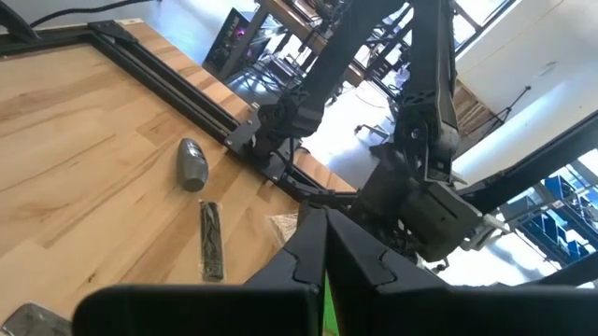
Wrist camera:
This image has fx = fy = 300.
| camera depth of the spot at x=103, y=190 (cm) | 38.5 |
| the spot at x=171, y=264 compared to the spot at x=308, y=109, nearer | spot at x=171, y=264 |
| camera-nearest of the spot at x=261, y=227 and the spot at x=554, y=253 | spot at x=261, y=227 |
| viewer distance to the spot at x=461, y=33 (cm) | 426.3 |
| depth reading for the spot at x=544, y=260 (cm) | 454.2 |
